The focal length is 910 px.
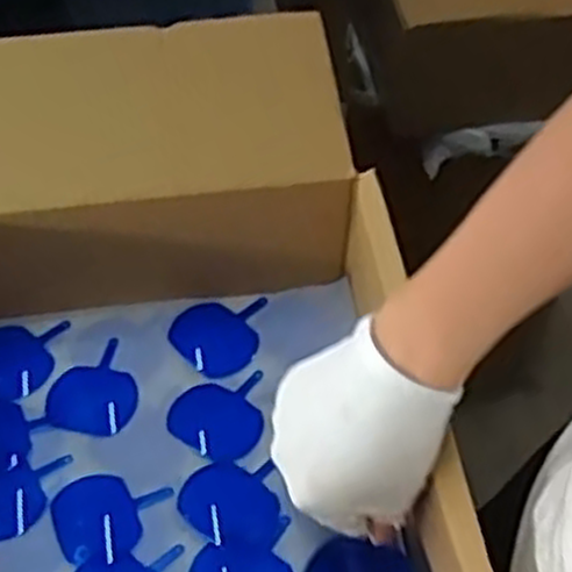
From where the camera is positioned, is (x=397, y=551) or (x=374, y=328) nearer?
(x=374, y=328)

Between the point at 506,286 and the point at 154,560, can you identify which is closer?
the point at 506,286

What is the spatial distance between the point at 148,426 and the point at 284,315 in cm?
12.3

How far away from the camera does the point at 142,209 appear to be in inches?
21.89

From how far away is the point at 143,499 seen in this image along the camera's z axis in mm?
528

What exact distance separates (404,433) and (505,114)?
74.3 cm

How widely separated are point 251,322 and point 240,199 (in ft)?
0.315

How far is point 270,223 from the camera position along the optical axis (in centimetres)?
57.8

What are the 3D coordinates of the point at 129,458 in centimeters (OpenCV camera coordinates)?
(-9.6, 10.5, 54.5)

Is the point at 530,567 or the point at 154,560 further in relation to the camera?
the point at 154,560

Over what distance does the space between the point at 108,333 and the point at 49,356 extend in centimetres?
4.5

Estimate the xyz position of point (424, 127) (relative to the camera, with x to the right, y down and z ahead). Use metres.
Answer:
(0.155, -0.175, 1.074)

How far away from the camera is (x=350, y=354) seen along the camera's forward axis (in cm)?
43.6

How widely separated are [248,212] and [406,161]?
0.558 m

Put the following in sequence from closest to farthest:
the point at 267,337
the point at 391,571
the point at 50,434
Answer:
1. the point at 391,571
2. the point at 50,434
3. the point at 267,337

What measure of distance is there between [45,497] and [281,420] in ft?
0.567

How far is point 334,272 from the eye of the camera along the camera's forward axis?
0.625 metres

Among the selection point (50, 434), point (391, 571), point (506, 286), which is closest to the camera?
point (506, 286)

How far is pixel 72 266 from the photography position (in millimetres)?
583

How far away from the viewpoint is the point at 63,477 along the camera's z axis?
1.755 feet

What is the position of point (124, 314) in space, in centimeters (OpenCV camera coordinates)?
(-11.1, 2.0, 62.1)

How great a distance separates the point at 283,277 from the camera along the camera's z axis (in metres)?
0.620

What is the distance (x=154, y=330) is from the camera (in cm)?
61.7
